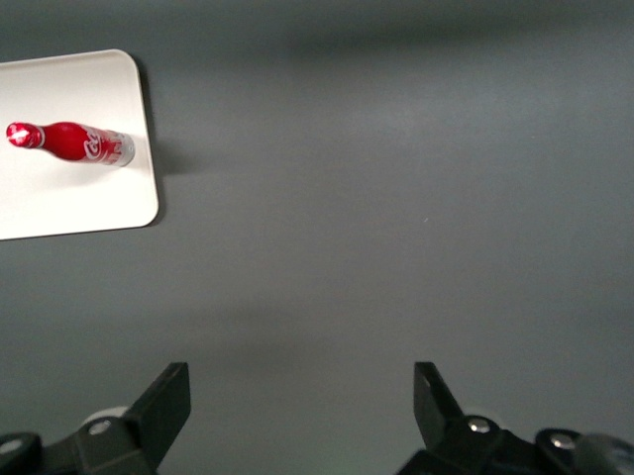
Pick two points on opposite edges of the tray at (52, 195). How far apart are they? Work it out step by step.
Physical span ≈ 26.8 cm
Opposite edges: (63, 56), (80, 231)
Span in pixels = √((80 - 63)² + (231 - 56)²) = 176 px
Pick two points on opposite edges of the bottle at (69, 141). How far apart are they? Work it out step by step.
Physical span ≈ 4.7 cm
Opposite edges: (66, 159), (74, 122)
Span in pixels = √((74 - 66)² + (159 - 122)²) = 38 px
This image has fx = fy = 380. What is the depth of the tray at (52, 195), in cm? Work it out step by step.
Depth = focal length · physical span / span in pixels = 380 · 26.8 / 176 = 57.9 cm
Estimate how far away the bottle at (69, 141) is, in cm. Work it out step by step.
Depth = focal length · physical span / span in pixels = 380 · 4.7 / 38 = 47.0 cm
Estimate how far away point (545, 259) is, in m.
0.58
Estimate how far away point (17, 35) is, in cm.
57.2
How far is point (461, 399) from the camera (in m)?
0.61
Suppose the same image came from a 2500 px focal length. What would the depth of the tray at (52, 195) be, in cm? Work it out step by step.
Depth = focal length · physical span / span in pixels = 2500 · 26.8 / 176 = 380.7 cm
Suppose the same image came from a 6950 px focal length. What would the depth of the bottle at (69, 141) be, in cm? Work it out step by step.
Depth = focal length · physical span / span in pixels = 6950 · 4.7 / 38 = 859.6 cm
